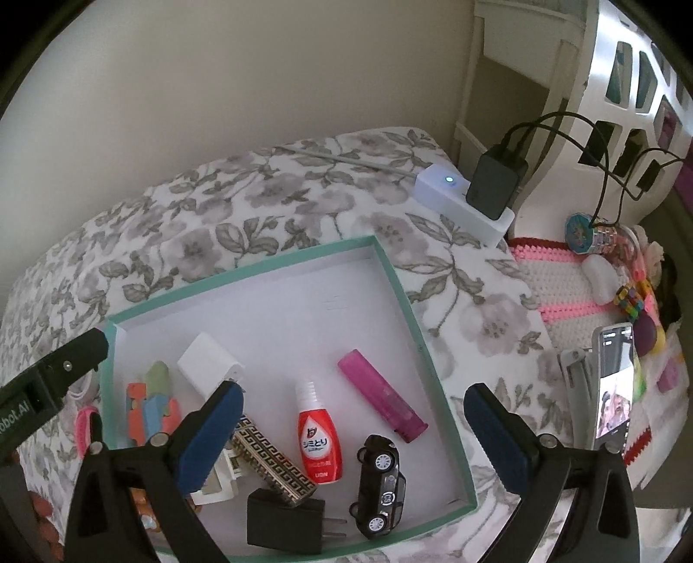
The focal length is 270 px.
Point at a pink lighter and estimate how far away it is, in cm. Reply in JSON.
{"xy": [354, 366], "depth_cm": 19.2}
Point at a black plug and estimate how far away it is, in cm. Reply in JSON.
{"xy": [499, 173], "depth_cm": 19.1}
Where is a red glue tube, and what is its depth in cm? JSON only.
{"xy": [318, 442], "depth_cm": 15.8}
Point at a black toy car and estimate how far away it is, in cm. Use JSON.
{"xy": [379, 507], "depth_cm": 12.8}
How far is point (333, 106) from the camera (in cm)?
35.0
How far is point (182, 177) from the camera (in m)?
0.338
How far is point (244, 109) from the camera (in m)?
0.317
